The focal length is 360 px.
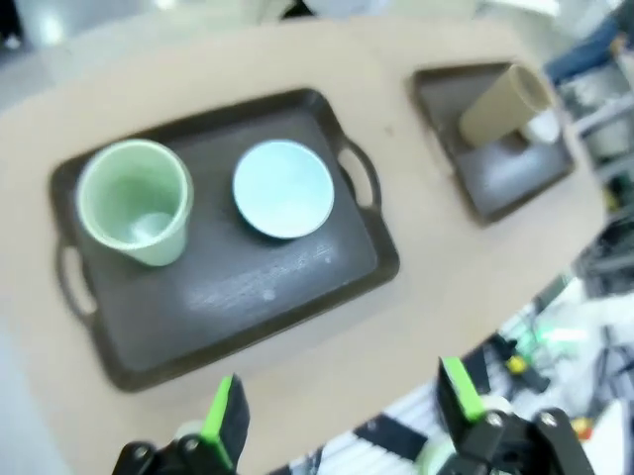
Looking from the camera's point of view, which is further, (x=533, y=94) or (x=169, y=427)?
(x=533, y=94)

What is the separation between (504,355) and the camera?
2.294ft

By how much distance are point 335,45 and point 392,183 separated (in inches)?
9.69

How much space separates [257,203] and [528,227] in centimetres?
50.2

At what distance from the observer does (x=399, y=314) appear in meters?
0.483

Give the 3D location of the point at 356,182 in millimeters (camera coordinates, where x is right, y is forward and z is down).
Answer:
(44, 482, -102)

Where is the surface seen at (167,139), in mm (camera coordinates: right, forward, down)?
(-195, 402, -147)

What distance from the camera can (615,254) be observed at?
1.890 metres

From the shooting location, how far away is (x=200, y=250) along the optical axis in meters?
0.403

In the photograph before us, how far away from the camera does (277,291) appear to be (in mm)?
427

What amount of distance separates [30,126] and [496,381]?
978 millimetres

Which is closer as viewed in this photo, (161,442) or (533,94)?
(161,442)

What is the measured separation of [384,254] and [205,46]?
39.4 cm

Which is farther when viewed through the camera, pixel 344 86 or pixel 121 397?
pixel 344 86

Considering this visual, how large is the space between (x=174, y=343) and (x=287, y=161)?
24.9cm

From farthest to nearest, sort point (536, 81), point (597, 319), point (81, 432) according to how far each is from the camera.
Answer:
point (597, 319)
point (536, 81)
point (81, 432)

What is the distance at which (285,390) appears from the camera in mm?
419

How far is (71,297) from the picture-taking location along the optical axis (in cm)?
34.0

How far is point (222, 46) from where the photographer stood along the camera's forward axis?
443mm

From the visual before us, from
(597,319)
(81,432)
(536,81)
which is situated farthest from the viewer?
(597,319)

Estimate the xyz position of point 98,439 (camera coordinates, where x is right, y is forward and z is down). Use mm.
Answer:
(-268, 327, 217)

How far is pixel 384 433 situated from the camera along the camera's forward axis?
60.3 cm

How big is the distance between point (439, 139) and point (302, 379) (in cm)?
42.7
